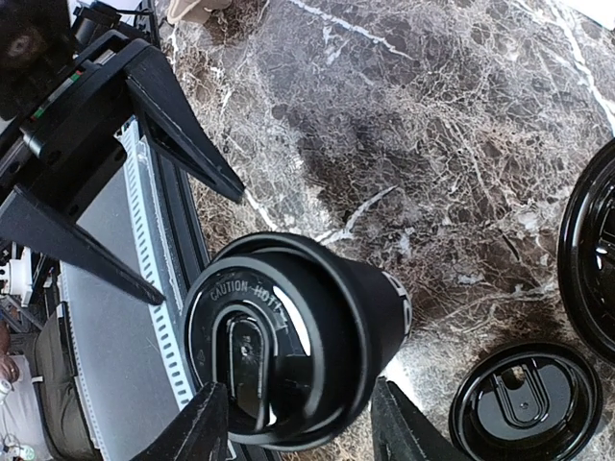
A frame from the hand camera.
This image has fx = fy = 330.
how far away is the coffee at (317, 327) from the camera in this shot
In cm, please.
9.6 centimeters
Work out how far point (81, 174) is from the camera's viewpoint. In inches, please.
5.6 inches
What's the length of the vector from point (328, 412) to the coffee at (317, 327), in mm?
31 millimeters
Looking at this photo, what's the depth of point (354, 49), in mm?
234 millimeters
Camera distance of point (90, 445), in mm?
500 millimeters
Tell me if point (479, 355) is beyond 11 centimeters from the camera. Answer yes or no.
yes
